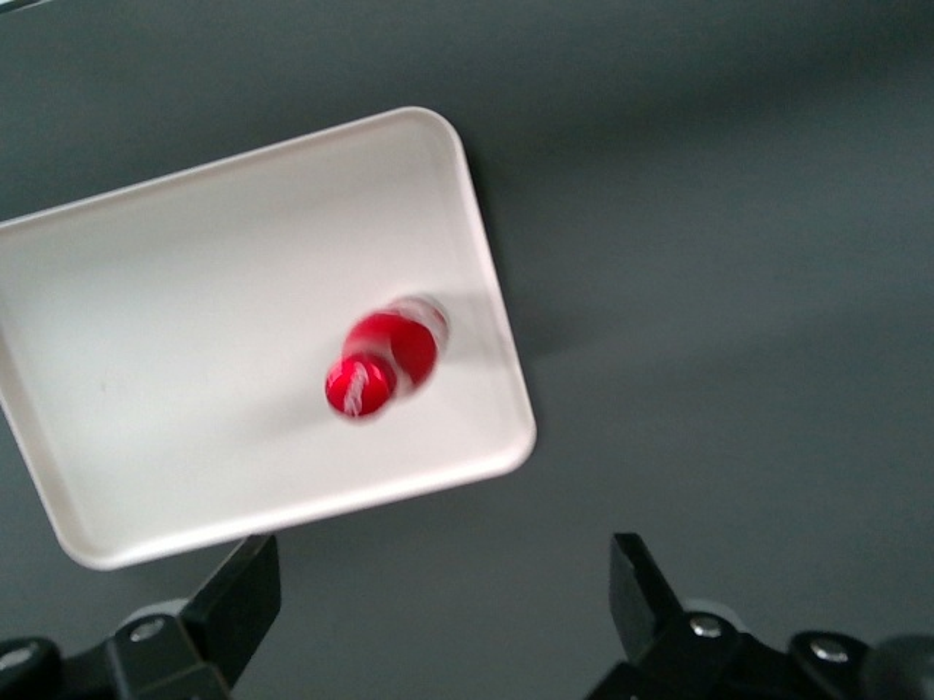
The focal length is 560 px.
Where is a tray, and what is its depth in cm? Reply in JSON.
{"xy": [180, 306], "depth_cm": 39.8}
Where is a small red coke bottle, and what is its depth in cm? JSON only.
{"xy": [394, 346], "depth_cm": 31.2}
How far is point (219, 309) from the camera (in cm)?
39.8
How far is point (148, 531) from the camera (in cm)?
42.5
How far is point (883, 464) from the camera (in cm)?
41.7
